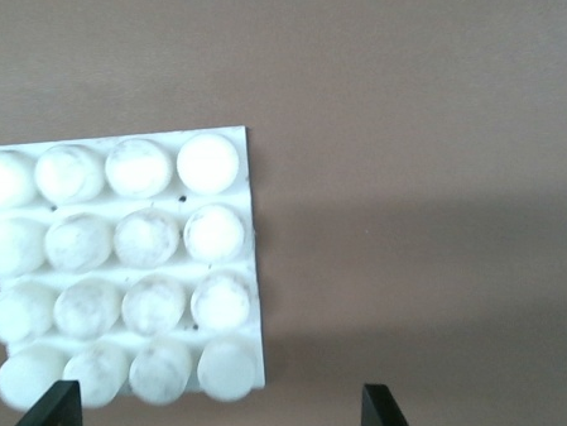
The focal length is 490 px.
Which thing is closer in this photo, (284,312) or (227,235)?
(227,235)

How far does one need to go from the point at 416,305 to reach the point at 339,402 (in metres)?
0.063

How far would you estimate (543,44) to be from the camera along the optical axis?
8.96 inches

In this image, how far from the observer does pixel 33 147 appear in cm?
22.7

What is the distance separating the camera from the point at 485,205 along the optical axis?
0.776 ft

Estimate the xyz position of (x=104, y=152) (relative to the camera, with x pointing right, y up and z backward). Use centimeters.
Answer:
(-8.4, 2.9, -22.6)

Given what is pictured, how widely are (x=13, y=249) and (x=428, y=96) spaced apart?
0.203 m

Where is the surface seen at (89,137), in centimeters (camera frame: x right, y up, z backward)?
(-9.4, 3.7, -23.1)

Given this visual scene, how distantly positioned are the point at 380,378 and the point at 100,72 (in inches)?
7.97

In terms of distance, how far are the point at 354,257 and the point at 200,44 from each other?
0.124 metres

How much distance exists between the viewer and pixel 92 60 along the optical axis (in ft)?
0.741

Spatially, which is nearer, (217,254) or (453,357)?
(217,254)

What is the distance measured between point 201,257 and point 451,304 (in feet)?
0.406

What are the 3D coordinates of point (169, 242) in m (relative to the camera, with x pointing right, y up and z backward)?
(-0.051, -0.013, -0.219)

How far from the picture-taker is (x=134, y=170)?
21.0 centimetres

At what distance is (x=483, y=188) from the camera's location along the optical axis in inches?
9.27

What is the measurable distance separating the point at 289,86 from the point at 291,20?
0.029m

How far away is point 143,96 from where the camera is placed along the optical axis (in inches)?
9.01

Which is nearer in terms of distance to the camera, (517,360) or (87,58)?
(87,58)

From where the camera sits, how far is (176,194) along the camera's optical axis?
0.232m

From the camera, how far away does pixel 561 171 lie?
0.771 feet
